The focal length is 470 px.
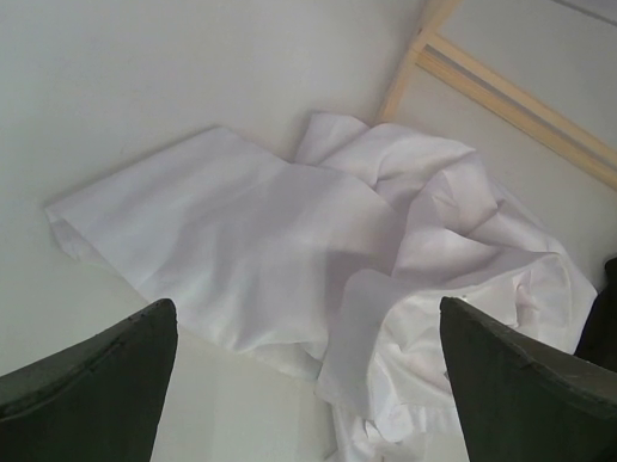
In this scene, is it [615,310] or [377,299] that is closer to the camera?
[377,299]

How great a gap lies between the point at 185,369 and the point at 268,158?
0.192 m

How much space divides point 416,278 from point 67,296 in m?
0.259

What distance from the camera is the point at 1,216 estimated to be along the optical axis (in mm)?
352

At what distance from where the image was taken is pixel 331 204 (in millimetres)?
368

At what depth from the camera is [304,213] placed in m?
0.363

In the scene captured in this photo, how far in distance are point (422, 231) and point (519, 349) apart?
0.246 metres

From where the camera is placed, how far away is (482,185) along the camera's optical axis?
18.18 inches

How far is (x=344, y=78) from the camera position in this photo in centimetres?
51.2

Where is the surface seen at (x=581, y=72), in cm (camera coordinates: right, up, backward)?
(39.3, 22.9, -67.0)

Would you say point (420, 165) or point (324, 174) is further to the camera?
point (420, 165)

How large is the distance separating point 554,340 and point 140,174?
0.376m

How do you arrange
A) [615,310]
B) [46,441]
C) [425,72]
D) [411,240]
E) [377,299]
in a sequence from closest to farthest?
[46,441] < [377,299] < [411,240] < [615,310] < [425,72]

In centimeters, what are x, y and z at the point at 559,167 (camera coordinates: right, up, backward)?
(31.3, 7.9, -57.7)

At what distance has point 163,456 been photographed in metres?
0.327

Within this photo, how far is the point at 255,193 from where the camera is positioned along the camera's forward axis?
39.0cm

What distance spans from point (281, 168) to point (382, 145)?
94mm

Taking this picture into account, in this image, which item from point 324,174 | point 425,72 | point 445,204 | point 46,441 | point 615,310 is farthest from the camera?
point 425,72

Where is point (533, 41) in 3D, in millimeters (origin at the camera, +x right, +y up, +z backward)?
(317, 267, -658)

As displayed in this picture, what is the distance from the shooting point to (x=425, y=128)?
20.68 inches

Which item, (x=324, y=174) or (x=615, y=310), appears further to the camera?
(x=615, y=310)

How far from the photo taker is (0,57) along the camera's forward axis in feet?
1.304

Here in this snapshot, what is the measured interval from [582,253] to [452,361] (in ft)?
1.613
